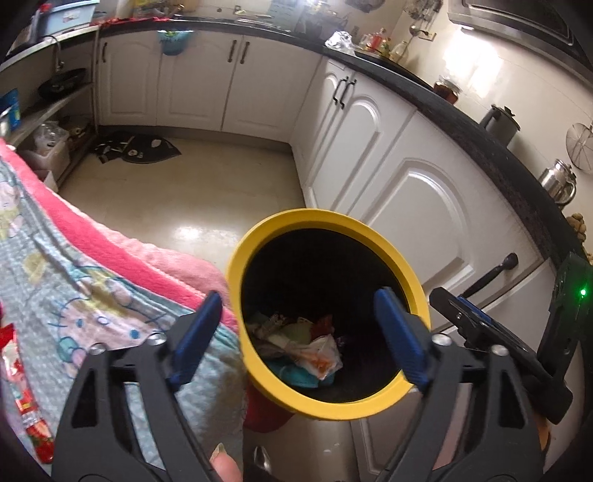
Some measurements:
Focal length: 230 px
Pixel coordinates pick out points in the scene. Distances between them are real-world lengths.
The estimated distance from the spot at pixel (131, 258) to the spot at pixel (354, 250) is 29.8 cm.
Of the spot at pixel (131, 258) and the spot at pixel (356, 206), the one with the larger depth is the spot at pixel (356, 206).
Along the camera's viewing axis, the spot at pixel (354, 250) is 34.6 cm out.
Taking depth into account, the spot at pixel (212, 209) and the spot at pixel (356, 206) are 63.0 cm apart.
